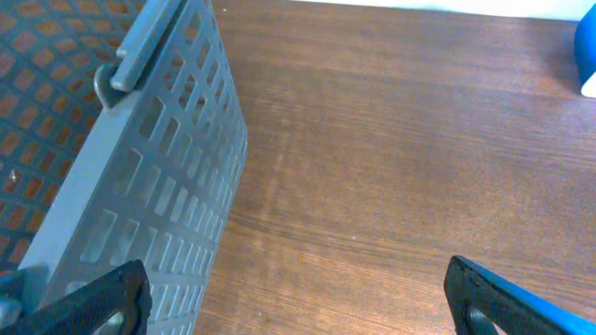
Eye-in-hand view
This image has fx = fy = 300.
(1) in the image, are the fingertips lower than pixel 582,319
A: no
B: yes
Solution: A
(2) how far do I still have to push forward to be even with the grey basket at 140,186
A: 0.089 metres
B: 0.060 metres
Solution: A
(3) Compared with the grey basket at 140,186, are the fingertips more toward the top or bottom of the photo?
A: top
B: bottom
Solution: B
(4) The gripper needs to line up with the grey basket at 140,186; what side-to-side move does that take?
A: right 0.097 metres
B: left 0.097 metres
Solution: B
